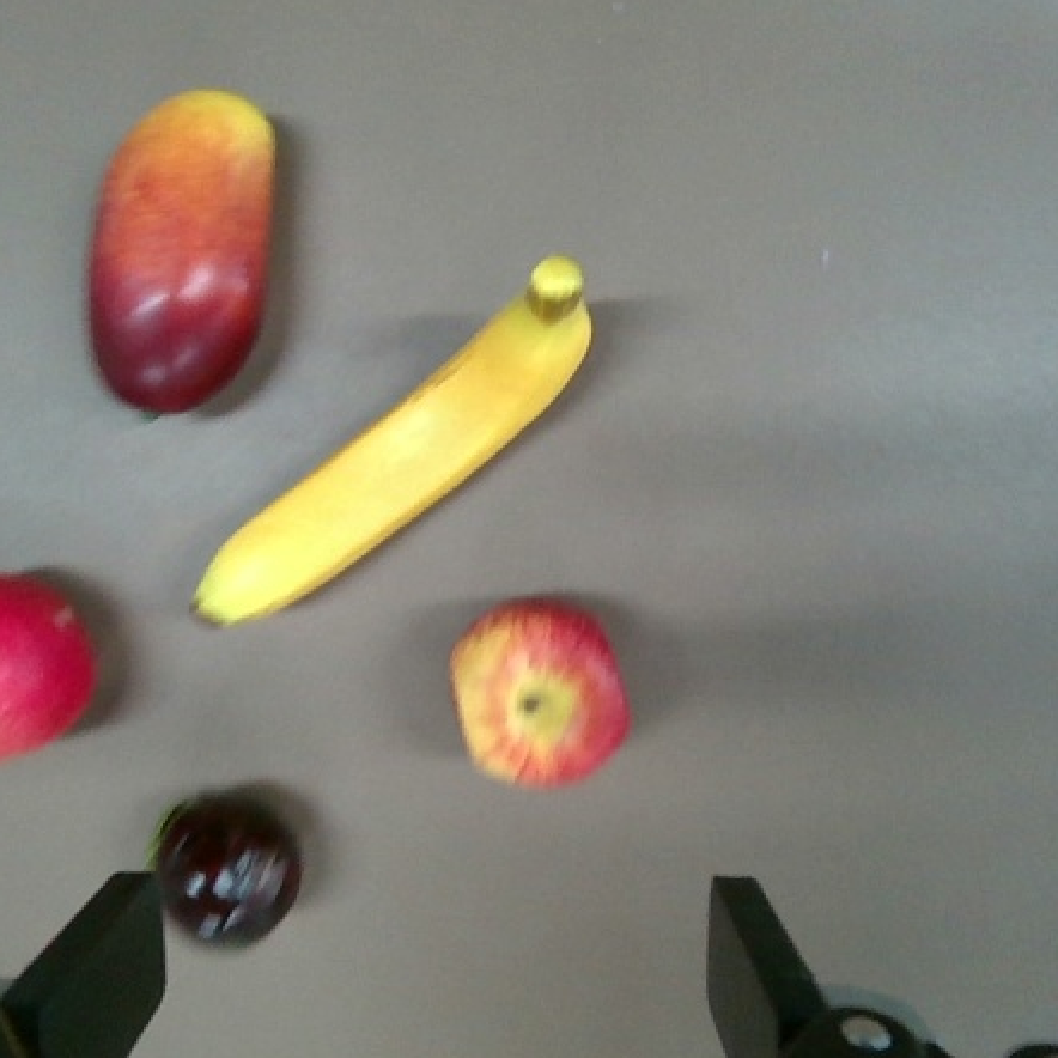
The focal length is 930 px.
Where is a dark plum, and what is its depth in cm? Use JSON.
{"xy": [226, 870], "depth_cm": 36.6}
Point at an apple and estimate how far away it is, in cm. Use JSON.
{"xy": [539, 690], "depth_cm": 34.0}
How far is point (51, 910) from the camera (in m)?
0.42
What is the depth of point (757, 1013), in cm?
12.1
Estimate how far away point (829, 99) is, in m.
0.37
